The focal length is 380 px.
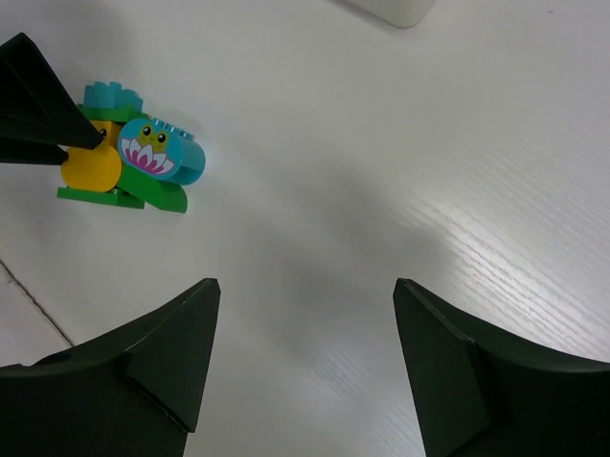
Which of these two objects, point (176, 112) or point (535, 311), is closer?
point (535, 311)

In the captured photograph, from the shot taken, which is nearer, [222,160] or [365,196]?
[365,196]

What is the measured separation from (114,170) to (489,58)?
0.946 feet

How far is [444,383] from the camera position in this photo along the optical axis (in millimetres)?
96

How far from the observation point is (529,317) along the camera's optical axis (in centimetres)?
23.7

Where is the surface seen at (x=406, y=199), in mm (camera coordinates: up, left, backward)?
(20, -71, -263)

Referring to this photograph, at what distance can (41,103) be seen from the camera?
0.252 m

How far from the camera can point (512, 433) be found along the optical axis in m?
0.064

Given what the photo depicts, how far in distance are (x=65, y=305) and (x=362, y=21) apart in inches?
13.88

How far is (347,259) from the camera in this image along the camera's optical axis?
0.274 meters

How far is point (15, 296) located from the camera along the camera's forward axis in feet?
1.194

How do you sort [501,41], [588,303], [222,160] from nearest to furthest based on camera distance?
1. [588,303]
2. [501,41]
3. [222,160]

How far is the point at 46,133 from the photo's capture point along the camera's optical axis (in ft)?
0.846

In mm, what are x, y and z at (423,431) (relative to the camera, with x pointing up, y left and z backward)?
(-62, -36, -114)

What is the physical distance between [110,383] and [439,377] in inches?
3.11

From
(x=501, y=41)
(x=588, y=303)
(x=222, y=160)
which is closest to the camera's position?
(x=588, y=303)

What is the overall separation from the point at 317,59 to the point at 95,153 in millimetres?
191

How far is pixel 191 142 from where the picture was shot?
302 mm

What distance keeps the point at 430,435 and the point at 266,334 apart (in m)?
0.196

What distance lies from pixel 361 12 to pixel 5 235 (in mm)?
389

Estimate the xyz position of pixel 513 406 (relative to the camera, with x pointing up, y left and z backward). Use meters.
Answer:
(-0.031, -0.036, -0.063)

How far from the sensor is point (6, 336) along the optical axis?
36.6 cm

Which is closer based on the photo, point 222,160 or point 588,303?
point 588,303
